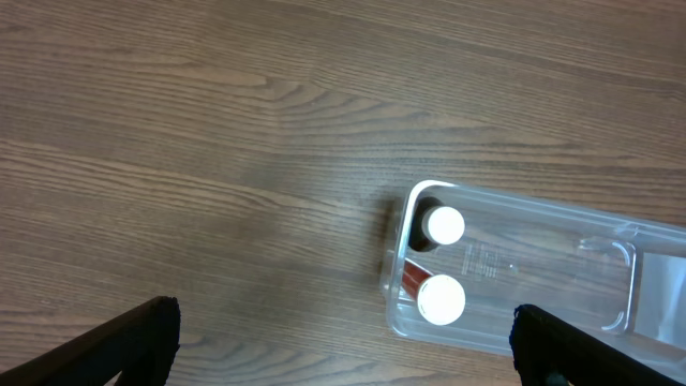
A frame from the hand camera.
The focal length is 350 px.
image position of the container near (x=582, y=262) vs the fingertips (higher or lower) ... Higher.
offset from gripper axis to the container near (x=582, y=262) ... Right: 0.278 m, down: 0.176 m.
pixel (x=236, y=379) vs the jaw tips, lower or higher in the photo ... Lower.
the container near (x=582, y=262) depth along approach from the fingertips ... 0.256 m.
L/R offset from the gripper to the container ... Right: 0.278 m.
